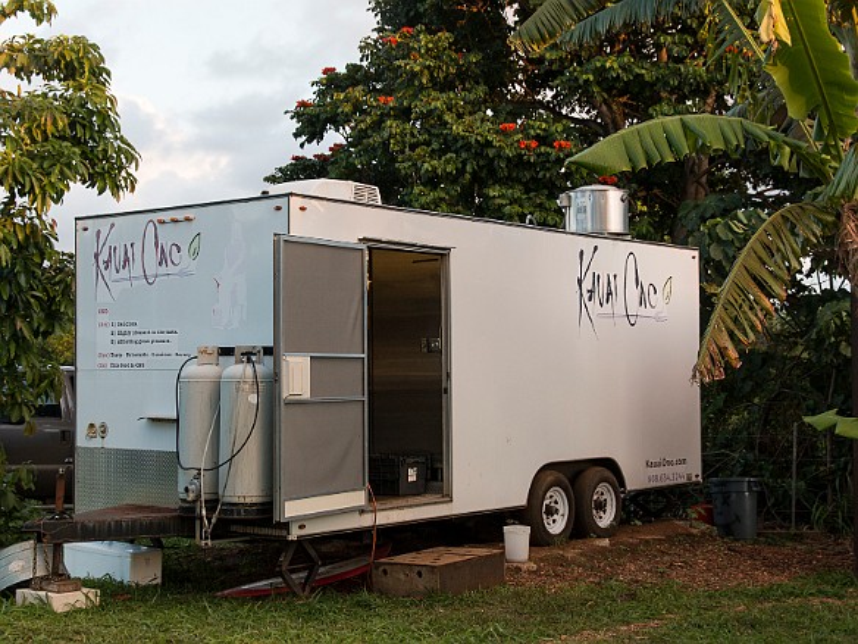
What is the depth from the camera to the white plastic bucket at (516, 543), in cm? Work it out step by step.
Edges: (516, 524), (516, 563)
Real size across the line of sight: about 33.2 cm
Size in the image = 563 - 524 = 39 px
Focal length: about 1260 px
Distance from the camera = focal length * real size / size in the image = 1260 * 33.2 / 39 = 1072.6 cm
